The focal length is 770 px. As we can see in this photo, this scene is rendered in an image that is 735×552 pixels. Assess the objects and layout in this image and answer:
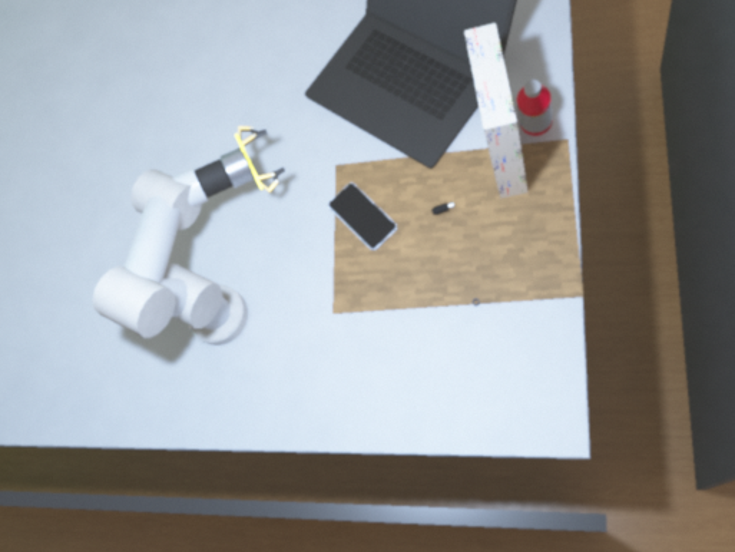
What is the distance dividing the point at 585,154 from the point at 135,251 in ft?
4.673

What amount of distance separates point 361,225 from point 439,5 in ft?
1.577

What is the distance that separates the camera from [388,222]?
154.7 centimetres

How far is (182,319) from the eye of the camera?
4.623ft

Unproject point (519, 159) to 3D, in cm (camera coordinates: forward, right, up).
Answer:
(136.4, 27.0, 20.6)

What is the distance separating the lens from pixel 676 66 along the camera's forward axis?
6.369 ft

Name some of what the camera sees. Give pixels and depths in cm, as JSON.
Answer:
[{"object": "laptop", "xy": [416, 43], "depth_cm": 165.5}, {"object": "box", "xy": [496, 109], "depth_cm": 125.2}, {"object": "phone", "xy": [363, 217], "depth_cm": 156.5}, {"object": "bottle", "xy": [535, 108], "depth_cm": 144.2}]

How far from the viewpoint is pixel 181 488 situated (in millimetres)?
2273

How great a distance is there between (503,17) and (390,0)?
283 millimetres

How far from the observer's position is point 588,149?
2269 mm

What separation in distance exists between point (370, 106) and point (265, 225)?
33.6 cm

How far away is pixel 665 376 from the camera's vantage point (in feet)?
6.641

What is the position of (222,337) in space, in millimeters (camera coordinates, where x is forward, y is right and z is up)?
(1535, -285, -121)

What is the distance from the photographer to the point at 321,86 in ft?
5.521

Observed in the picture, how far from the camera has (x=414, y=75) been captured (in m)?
1.632
